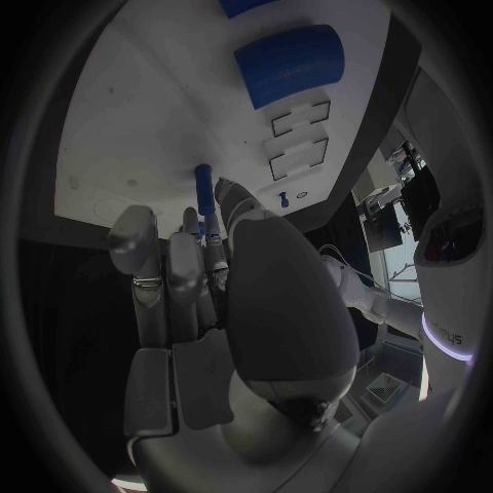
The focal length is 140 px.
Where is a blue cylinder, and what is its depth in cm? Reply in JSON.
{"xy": [202, 174], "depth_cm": 12.3}
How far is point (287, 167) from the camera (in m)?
0.15
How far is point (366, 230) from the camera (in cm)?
123.1
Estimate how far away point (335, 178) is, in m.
0.23
